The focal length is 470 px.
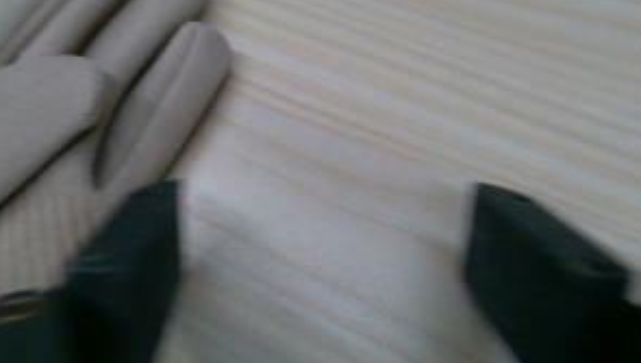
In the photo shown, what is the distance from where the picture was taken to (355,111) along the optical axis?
5.26 inches

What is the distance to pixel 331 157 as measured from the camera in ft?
0.41

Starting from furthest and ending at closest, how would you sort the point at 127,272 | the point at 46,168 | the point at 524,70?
the point at 524,70 → the point at 46,168 → the point at 127,272

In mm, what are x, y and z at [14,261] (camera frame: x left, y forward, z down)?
(54, 78, 14)

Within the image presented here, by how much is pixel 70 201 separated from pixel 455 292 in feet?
0.28

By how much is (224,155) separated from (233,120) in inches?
0.46

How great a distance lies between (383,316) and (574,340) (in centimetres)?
4.5

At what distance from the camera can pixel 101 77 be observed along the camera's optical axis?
0.11 meters

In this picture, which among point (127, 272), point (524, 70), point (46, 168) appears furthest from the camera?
point (524, 70)

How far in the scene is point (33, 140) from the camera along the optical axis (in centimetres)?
9.9

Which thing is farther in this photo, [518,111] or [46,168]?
[518,111]

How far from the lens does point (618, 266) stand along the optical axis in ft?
0.22

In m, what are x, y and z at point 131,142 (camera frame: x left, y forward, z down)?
(0.048, 0.115, -0.010)

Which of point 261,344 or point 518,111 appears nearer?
point 261,344

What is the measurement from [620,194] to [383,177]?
0.196 feet

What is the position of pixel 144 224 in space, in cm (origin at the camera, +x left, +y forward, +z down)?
(2.7, 7.1, 0.7)

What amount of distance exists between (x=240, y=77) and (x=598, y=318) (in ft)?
0.34

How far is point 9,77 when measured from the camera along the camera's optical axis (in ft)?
0.35

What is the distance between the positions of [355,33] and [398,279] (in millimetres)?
79

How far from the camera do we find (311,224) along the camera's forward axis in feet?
0.38

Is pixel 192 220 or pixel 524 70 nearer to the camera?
pixel 192 220

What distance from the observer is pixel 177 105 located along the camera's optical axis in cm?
12.3

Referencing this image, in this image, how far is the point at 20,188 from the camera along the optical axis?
96 mm
